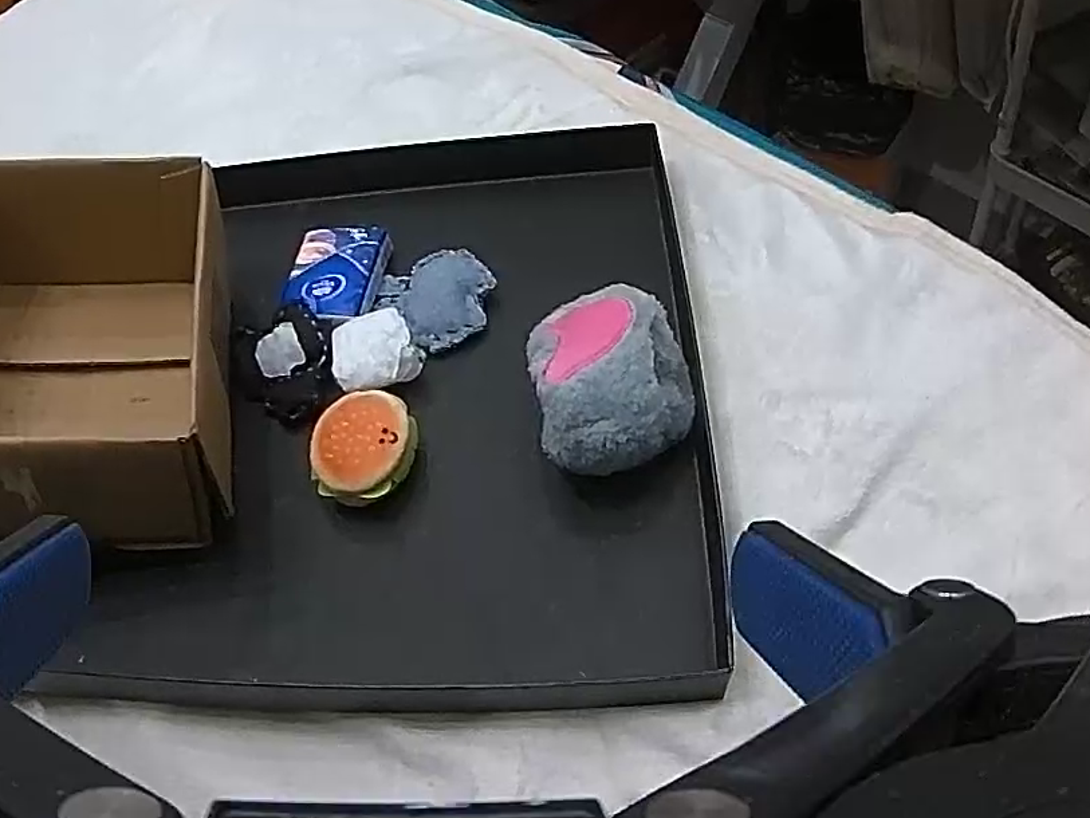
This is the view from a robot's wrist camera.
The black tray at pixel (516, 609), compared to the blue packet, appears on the right side in the image.
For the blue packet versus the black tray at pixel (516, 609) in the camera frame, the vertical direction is up.
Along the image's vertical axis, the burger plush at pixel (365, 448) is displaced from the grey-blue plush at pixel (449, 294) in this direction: down.
